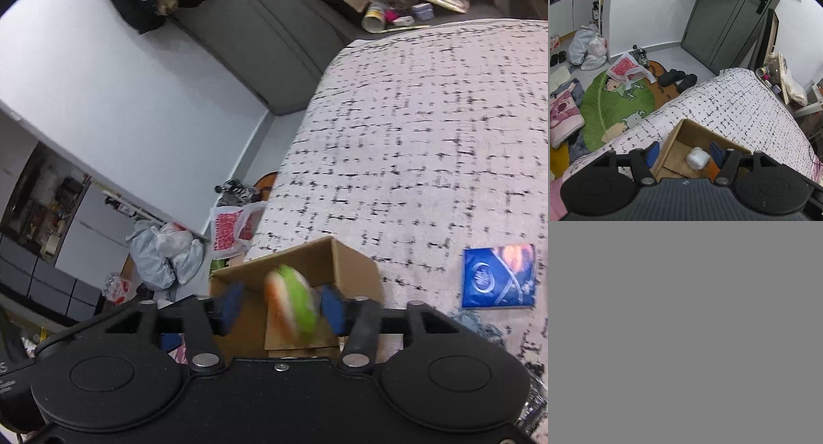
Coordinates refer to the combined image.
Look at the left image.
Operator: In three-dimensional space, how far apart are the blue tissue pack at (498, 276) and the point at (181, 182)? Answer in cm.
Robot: 128.9 cm
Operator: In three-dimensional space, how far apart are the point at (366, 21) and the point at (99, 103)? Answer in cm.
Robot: 112.2 cm
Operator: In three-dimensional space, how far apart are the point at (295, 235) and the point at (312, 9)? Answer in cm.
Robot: 61.9 cm
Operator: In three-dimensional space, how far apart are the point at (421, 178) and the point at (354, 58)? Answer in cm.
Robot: 36.1 cm
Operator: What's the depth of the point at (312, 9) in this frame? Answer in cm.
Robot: 49.9 cm
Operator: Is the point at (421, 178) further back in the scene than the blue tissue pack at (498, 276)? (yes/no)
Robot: yes
